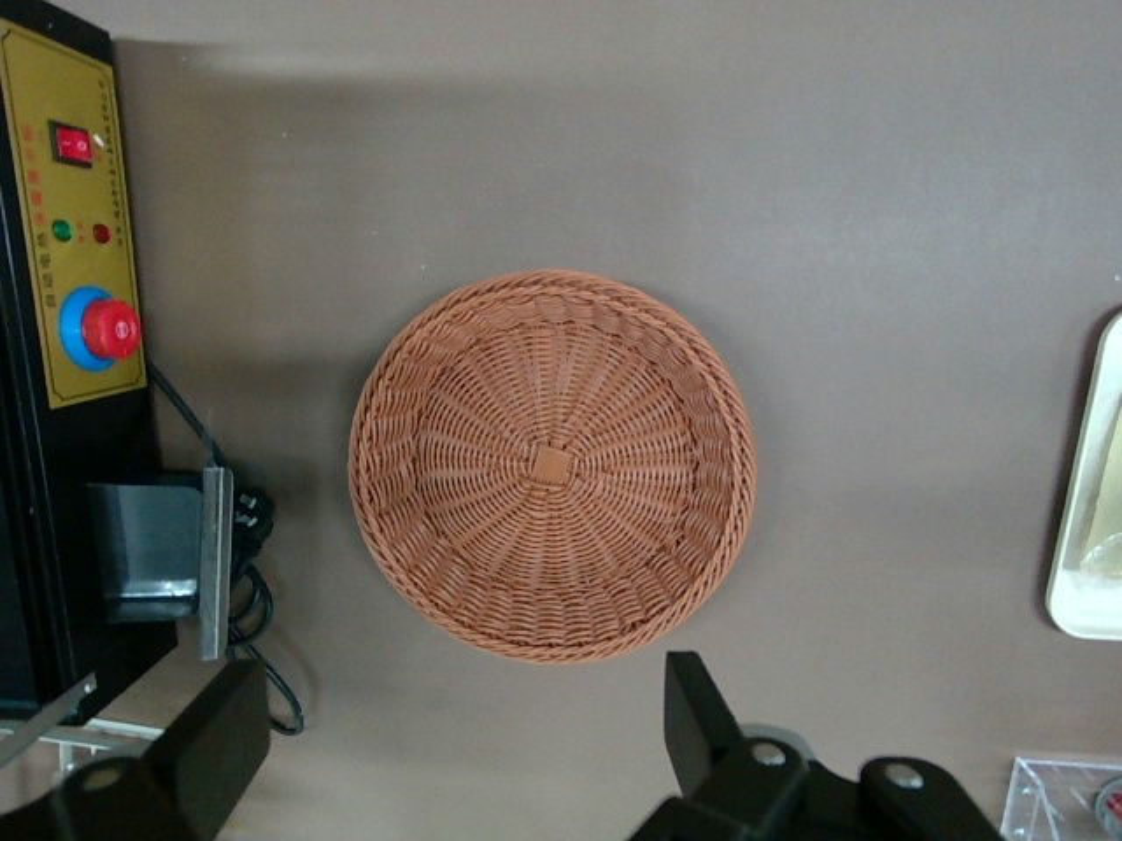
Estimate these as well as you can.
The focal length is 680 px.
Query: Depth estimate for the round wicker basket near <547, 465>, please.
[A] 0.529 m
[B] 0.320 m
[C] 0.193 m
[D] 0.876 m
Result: [A] 0.529 m
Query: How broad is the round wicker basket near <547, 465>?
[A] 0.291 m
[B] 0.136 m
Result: [A] 0.291 m
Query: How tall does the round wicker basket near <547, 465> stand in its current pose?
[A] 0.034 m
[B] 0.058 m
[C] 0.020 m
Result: [B] 0.058 m
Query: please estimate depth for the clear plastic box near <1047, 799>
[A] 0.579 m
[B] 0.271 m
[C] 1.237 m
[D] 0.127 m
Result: [A] 0.579 m
